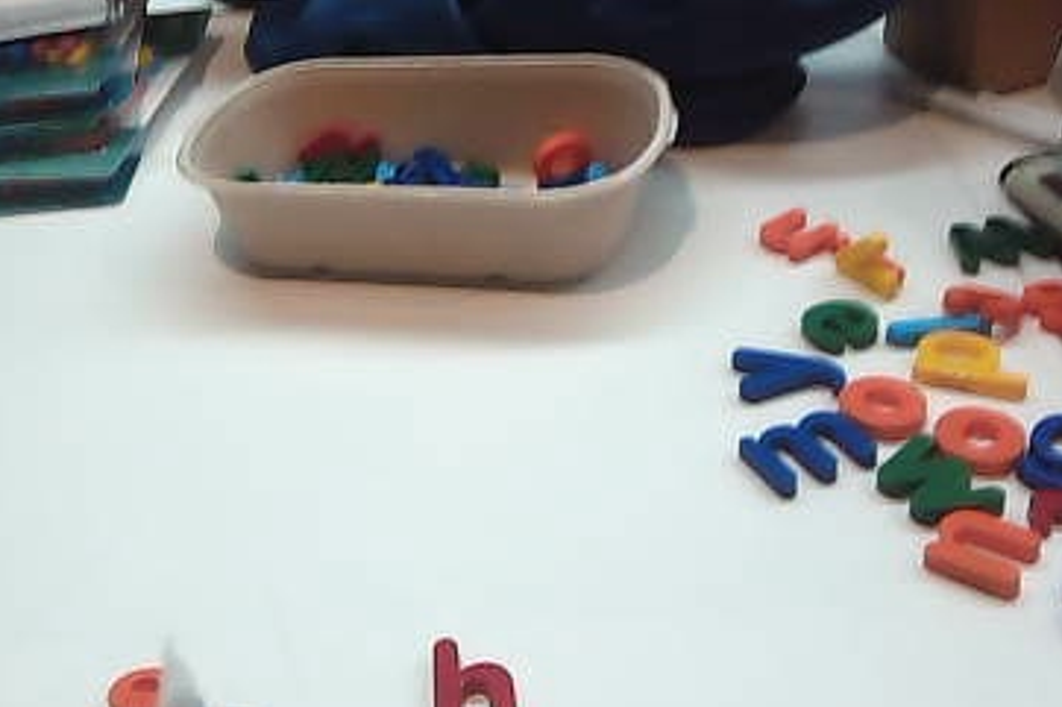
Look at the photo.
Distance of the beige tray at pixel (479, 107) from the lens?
56.0 centimeters
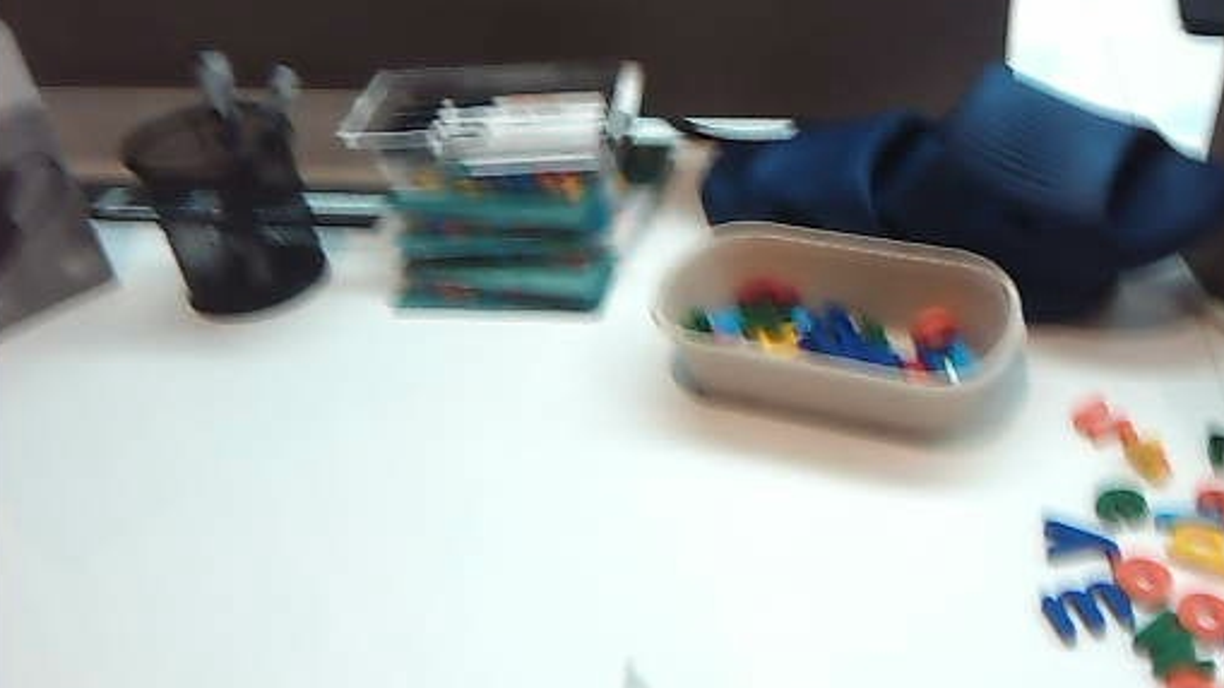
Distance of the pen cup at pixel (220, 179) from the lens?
61.6 centimeters
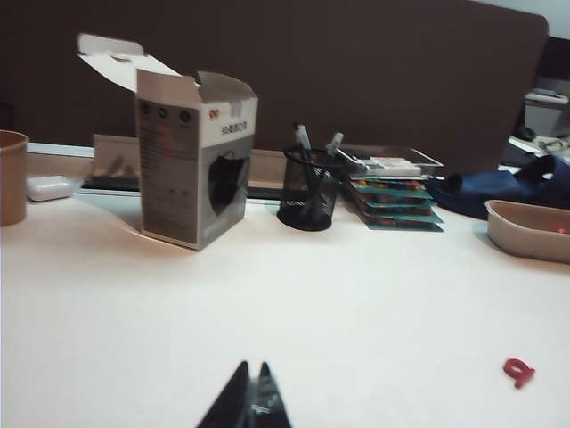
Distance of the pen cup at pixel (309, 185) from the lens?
55.3 centimeters
